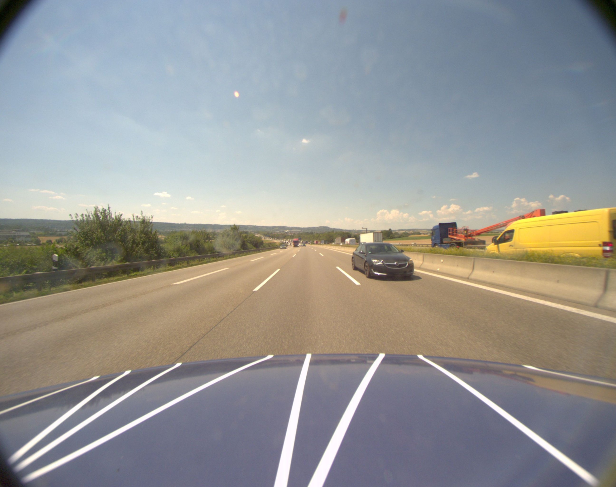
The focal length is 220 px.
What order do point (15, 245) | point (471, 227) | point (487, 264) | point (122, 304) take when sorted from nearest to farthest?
point (122, 304) → point (487, 264) → point (15, 245) → point (471, 227)

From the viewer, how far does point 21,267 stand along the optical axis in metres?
10.1

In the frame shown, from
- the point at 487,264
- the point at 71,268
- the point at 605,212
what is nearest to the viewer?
the point at 487,264

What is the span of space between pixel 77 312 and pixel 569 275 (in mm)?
12490

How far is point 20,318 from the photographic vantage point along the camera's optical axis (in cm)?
557

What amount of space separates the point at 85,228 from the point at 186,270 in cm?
679

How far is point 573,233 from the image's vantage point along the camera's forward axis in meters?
8.68

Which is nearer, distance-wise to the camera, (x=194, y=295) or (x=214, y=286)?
(x=194, y=295)

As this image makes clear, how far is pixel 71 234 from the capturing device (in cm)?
1555

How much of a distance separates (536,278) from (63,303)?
1403 cm

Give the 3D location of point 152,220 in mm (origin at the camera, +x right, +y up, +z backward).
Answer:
(-14720, 2402, -20360)

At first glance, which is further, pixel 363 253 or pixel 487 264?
pixel 363 253

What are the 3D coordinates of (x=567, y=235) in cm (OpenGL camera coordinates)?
(1059, 44, -886)

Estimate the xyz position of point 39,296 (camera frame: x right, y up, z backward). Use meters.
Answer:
(-9.62, -1.80, -7.72)

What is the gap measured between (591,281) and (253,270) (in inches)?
519

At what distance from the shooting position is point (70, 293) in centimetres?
848

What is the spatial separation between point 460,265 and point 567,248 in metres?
4.53

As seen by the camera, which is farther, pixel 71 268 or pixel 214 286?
pixel 71 268

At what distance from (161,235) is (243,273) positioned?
40.6 ft

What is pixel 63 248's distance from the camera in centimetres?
1285

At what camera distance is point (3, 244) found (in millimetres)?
10327

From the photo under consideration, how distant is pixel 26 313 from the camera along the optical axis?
6.02 m

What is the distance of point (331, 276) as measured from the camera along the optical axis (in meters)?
10.6
